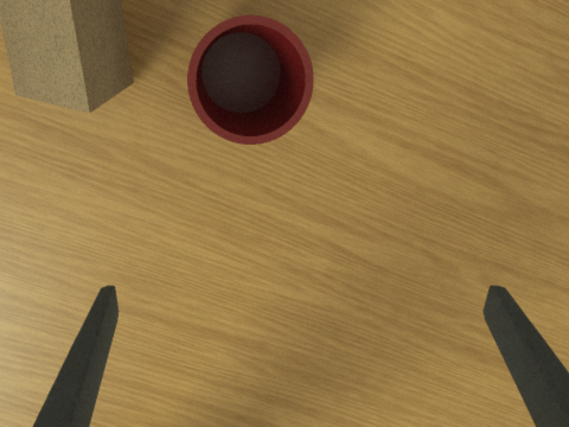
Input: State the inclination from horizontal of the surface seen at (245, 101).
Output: 0 deg
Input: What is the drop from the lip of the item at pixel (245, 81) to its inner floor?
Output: 8 centimetres
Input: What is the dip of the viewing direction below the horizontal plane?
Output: 72 deg
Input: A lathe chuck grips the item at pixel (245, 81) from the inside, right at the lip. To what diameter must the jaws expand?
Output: 6 centimetres
